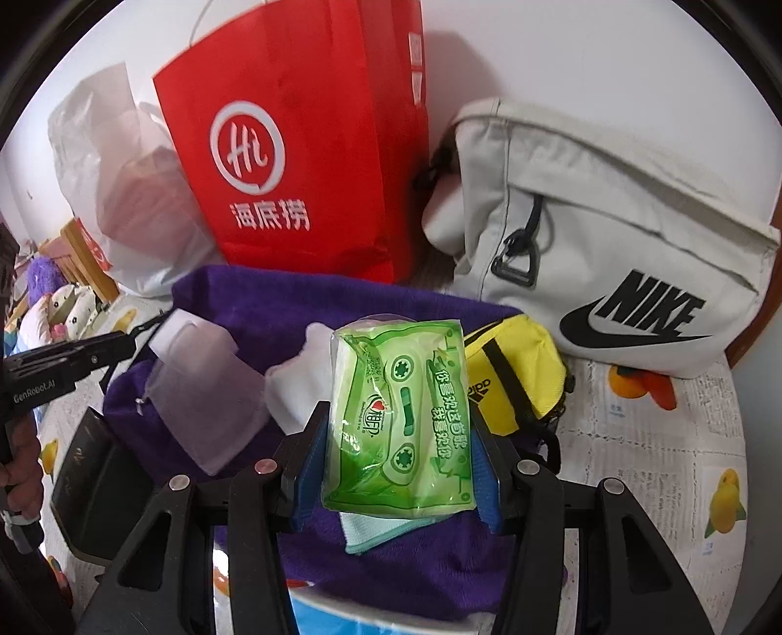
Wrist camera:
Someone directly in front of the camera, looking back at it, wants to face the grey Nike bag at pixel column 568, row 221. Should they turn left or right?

Left.

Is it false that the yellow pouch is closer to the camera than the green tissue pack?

Yes.

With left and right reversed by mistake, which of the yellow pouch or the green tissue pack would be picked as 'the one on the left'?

The yellow pouch.

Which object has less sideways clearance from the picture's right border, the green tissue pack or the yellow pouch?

The yellow pouch.

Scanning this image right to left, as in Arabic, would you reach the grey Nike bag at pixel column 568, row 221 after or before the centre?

Before.

